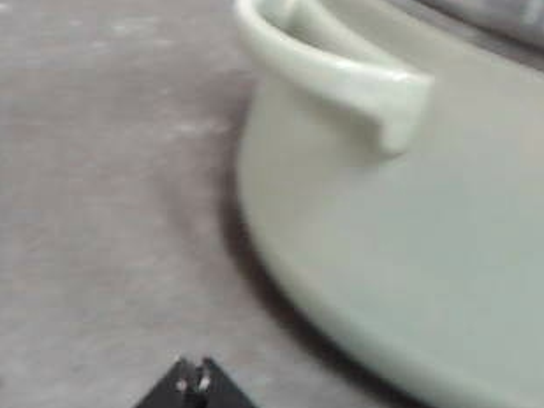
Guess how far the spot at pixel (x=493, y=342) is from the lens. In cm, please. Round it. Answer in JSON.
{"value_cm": 25}
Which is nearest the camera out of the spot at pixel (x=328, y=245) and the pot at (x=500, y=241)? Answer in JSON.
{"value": "pot at (x=500, y=241)"}
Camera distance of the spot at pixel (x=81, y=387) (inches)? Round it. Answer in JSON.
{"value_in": 10}
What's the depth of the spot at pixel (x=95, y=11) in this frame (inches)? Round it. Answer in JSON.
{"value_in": 21}
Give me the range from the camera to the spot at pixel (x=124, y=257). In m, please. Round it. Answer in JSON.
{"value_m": 0.33}
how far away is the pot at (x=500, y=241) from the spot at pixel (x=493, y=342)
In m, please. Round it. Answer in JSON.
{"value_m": 0.03}
